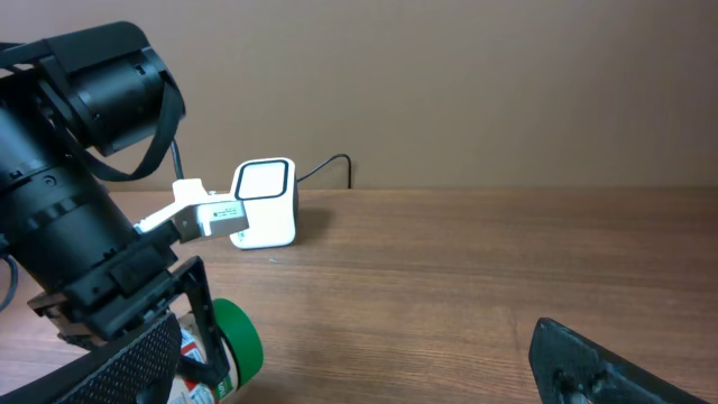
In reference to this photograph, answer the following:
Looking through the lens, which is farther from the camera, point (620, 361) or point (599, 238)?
point (599, 238)

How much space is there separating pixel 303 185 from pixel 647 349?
521 millimetres

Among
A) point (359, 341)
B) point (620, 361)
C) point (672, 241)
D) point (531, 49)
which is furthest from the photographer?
point (531, 49)

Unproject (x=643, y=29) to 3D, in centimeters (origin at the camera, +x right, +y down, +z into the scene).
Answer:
(37.6, -22.4, 47.1)

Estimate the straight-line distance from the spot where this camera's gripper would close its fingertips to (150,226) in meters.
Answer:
0.173

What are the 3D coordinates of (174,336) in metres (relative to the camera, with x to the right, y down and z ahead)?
(-0.046, 0.034, 0.092)

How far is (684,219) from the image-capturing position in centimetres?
47.3

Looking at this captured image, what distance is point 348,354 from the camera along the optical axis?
12.67 inches

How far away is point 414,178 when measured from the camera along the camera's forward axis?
24.65 inches

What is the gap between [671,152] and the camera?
1.756ft

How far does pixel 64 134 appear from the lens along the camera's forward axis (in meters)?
0.192

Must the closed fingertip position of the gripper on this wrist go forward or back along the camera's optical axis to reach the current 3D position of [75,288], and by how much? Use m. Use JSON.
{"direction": "forward", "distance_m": 0.080}

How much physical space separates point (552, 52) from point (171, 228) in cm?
52.7

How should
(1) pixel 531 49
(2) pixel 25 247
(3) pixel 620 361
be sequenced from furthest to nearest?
(1) pixel 531 49 → (2) pixel 25 247 → (3) pixel 620 361

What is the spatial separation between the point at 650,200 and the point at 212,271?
0.619 meters

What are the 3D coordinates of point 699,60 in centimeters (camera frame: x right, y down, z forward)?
(45.4, -18.6, 47.7)

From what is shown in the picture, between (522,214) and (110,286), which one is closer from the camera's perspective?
(110,286)

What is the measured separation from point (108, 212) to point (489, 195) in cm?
51.7

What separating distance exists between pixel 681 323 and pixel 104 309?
44.3 centimetres

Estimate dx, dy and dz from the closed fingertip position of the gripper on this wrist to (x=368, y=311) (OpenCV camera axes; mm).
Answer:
(13, 77, 274)

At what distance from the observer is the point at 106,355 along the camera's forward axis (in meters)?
0.070

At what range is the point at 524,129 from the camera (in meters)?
0.556

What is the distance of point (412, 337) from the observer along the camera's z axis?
0.333 m

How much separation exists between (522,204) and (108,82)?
522 mm

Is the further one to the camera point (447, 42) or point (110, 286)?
point (447, 42)

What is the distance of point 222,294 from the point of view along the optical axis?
0.411 meters

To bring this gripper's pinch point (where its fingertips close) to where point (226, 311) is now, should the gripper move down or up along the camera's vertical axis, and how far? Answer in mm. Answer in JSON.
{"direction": "down", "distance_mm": 41}
